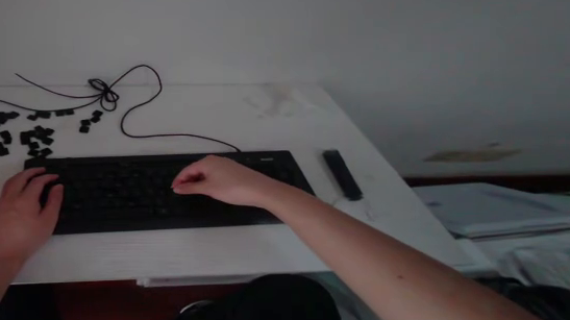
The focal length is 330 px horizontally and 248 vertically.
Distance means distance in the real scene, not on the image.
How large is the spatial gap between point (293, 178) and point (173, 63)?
1.090 ft

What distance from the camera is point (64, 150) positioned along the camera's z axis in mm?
435

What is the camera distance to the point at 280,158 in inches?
22.98

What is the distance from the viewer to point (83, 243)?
0.361 metres

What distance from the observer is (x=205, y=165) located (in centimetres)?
43.1

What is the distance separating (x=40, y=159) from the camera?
1.327 feet

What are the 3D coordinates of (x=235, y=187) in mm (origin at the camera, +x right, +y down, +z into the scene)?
(-51, 43, 403)

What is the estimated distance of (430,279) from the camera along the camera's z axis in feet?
1.176

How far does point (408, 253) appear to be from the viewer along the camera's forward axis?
0.373m

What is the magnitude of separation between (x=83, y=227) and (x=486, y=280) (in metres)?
0.613

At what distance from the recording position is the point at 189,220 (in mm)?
448

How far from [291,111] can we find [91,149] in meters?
0.379

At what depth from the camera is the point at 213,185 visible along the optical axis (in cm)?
41.5

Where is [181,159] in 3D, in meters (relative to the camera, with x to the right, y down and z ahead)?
(-0.142, 0.004, 0.510)

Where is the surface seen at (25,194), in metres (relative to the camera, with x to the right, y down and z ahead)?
(-0.285, 0.066, 0.317)
